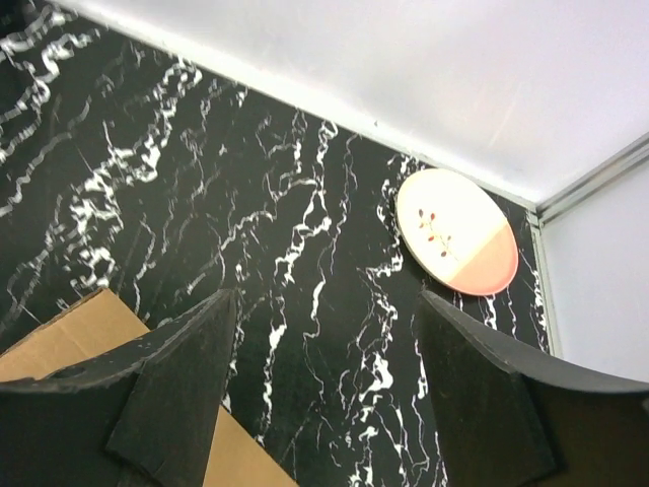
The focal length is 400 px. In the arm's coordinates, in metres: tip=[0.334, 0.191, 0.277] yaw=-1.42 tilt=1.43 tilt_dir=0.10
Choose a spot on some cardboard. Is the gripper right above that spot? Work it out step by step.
Cardboard: pixel (99, 324)
Going straight down, the gripper lands at: (228, 412)
Offset right in the picture ≈ -0.088 m
Offset up in the picture ≈ 0.008 m
Picture right, in the arm's axes = (cos(yaw), sin(yaw)) = (cos(-1.42), sin(-1.42)) = (0.150, -0.989)
Picture up, in the arm's axes = (-sin(yaw), cos(yaw)) = (0.989, 0.150)
Move = offset right · picture right + offset up · picture up = -0.088 · (0.150, -0.989) + 0.008 · (0.989, 0.150) = (-0.005, 0.088) m
Target = tip + move = (0.334, 0.191) + (-0.005, 0.088) = (0.329, 0.279) m
Distance to move = √((-0.005)² + 0.088²) = 0.088 m
Lined up (within 0.02 m)? 0.088 ≥ 0.02, so no
